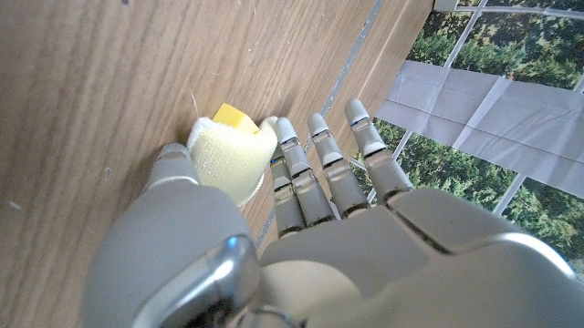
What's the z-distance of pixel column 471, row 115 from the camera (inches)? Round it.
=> 16 in, roughly.
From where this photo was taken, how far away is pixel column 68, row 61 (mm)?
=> About 88 mm from the camera.
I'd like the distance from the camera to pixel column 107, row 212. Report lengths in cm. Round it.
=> Roughly 13 cm from the viewpoint.
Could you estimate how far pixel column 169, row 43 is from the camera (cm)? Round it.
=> Somewhere near 11 cm.
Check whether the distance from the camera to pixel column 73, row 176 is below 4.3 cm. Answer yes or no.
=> no
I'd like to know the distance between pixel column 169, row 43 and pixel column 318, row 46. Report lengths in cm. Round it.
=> Roughly 15 cm in a straight line.
